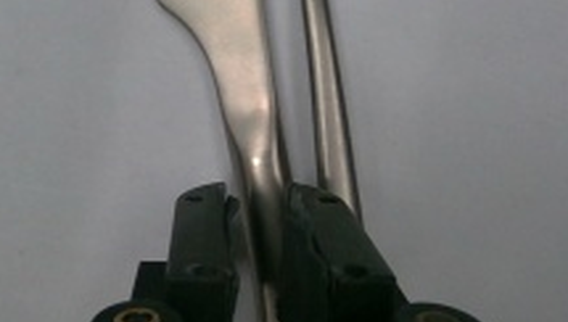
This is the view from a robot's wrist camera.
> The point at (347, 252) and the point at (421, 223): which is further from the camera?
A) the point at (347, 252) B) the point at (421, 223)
B
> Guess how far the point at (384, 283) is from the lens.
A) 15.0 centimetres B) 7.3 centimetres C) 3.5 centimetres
B
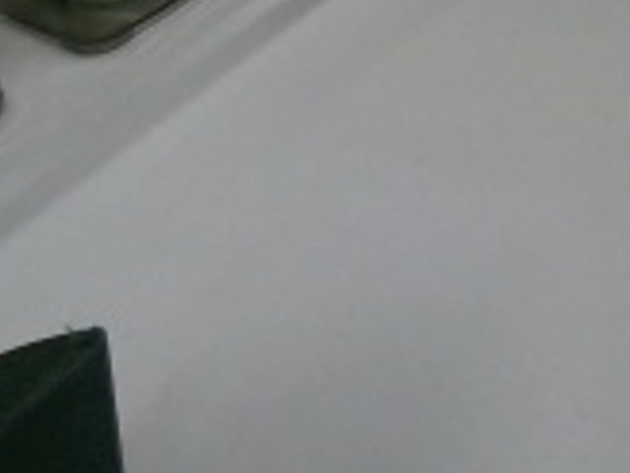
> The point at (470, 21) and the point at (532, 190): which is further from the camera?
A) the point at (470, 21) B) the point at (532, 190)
A
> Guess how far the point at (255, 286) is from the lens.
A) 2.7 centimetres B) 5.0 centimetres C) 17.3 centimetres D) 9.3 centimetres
C
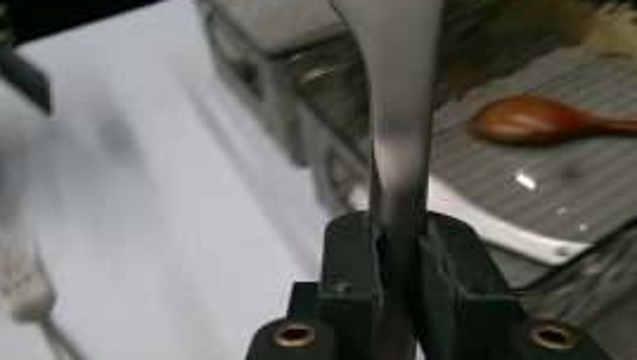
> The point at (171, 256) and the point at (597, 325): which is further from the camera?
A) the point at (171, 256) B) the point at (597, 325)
A
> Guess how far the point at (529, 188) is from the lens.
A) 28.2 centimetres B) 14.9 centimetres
A
